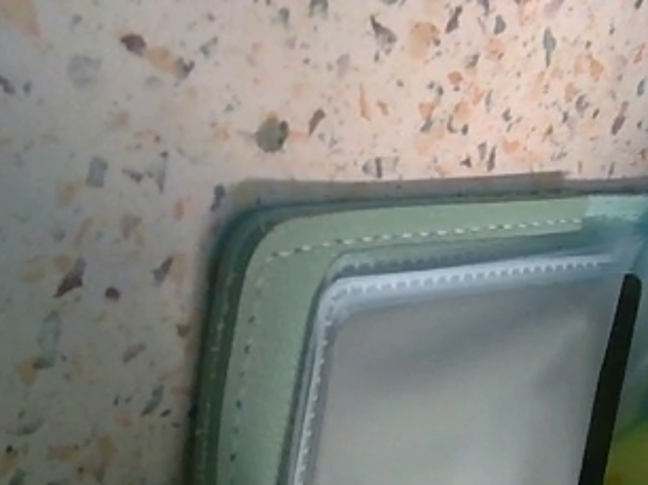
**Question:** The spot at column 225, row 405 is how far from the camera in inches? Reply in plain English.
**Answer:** Measured from the camera, the spot at column 225, row 405 is 3.1 inches away.

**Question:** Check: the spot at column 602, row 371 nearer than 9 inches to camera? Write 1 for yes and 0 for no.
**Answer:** 1

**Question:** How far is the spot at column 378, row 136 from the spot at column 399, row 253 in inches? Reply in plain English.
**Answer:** The distance separating the spot at column 378, row 136 and the spot at column 399, row 253 is roughly 0.5 inches.

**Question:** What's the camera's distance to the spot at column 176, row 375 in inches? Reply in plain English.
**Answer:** The camera sees the spot at column 176, row 375 at a depth of 3.0 inches.

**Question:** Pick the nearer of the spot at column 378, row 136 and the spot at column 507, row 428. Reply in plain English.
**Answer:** Of the spot at column 378, row 136 and the spot at column 507, row 428, the shallower in depth is the spot at column 378, row 136.

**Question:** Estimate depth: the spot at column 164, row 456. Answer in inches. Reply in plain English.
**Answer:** Along the camera's viewing axis, the spot at column 164, row 456 is 3.1 inches out.

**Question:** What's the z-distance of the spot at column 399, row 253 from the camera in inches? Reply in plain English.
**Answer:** Seen from the camera, the spot at column 399, row 253 lies at a depth of 3.6 inches.

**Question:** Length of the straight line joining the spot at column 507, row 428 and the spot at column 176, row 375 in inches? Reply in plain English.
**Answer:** Going straight from the spot at column 507, row 428 to the spot at column 176, row 375 covers 2.1 inches.

